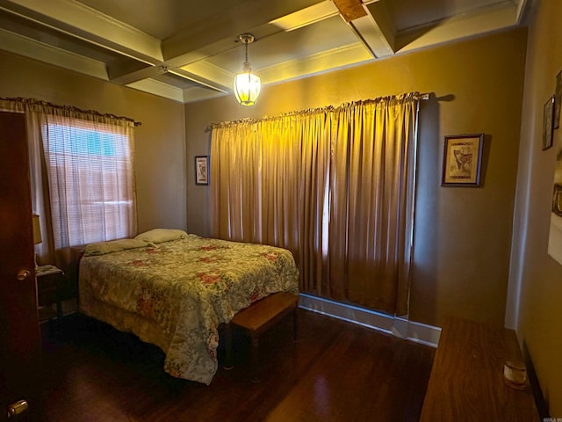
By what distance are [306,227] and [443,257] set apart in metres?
1.33

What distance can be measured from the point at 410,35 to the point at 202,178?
3.00 meters

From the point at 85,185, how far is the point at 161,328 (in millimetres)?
1999

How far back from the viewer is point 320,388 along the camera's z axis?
81.0 inches

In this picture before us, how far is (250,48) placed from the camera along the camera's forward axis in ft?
9.55

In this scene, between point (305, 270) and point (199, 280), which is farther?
point (305, 270)

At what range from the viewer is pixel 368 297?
112 inches

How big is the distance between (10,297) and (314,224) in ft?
8.05

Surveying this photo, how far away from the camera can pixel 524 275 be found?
1953mm

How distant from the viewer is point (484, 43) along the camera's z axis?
7.44 feet

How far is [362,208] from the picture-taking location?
111 inches

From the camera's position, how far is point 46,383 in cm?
205

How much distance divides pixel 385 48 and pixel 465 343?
7.74 feet

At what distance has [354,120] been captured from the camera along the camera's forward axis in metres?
2.81

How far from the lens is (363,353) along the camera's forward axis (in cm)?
249

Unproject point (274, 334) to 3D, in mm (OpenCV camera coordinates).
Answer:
(-64, 1201, 2795)

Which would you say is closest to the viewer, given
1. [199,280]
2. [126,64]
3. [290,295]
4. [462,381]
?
[462,381]

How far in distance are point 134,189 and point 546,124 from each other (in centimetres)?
386

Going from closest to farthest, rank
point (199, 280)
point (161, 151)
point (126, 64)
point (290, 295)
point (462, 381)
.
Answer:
point (462, 381)
point (199, 280)
point (290, 295)
point (126, 64)
point (161, 151)

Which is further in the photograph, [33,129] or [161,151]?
[161,151]

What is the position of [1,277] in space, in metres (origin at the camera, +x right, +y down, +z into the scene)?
(-1.13, 0.27, 1.16)

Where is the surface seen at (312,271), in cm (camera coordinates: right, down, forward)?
(35, 67, 319)
